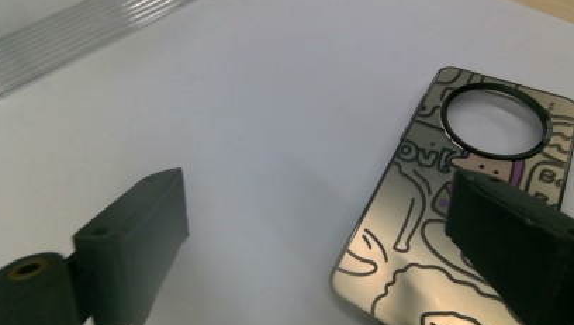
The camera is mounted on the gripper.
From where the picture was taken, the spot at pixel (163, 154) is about 0.203 m away.
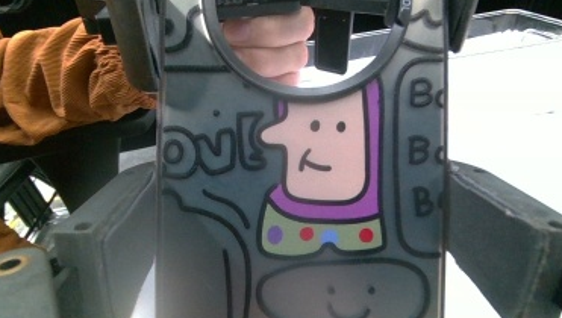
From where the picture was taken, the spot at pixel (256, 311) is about 0.085 m away.
